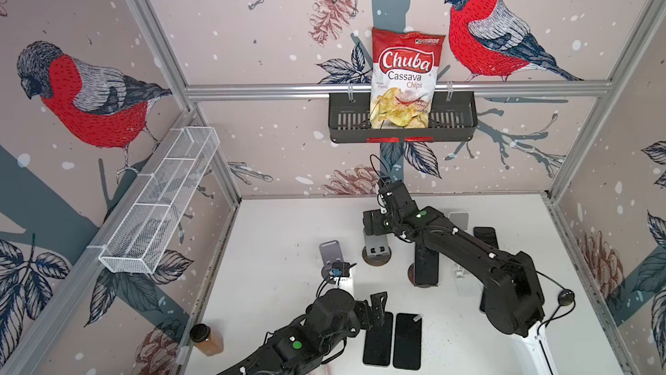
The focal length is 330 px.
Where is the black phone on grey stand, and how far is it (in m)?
(407, 348), 0.877 m
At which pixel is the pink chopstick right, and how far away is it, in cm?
(327, 367), 83.1 cm
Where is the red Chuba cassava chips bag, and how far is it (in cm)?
(401, 95), 87.4 cm
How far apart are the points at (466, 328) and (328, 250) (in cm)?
43.9
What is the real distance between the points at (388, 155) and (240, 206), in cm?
56.8
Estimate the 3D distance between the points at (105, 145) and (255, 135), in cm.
43.5
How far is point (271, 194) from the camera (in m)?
1.276
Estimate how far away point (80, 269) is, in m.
0.609
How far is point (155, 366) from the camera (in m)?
0.840
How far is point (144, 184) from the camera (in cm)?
76.0
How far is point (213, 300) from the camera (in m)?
0.977
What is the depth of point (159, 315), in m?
0.871
